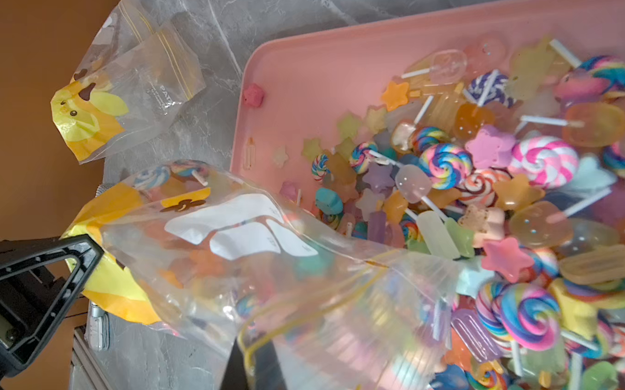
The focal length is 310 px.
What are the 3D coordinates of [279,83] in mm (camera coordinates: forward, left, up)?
(316, 36, 109)

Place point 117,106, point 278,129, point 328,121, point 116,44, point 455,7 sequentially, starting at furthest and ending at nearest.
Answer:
point 116,44
point 117,106
point 278,129
point 328,121
point 455,7

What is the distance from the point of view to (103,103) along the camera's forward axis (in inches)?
13.34

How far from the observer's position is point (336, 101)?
0.281 meters

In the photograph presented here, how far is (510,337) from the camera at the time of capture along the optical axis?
0.182 m

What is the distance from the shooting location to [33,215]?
51.2cm

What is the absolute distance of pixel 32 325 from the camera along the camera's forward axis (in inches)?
6.46

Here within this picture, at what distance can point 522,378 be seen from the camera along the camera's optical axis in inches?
8.21

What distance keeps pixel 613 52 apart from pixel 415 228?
13.3 centimetres

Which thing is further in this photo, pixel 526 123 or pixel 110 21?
pixel 110 21

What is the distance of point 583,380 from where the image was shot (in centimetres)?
18.7

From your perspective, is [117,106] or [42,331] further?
[117,106]

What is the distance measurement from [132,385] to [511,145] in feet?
1.924

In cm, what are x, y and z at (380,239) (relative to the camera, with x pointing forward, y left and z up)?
(22.0, -4.2, -2.7)

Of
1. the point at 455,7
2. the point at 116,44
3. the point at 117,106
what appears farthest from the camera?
the point at 116,44

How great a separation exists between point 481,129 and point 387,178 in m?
0.060

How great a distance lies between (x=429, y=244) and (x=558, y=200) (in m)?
0.065

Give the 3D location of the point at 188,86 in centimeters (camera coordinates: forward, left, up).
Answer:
(34.4, 14.9, 12.2)

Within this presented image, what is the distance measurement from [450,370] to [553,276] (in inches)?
3.31

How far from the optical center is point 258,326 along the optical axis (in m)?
0.097

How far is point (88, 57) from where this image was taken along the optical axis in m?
0.414

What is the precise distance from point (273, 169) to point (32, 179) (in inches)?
20.56
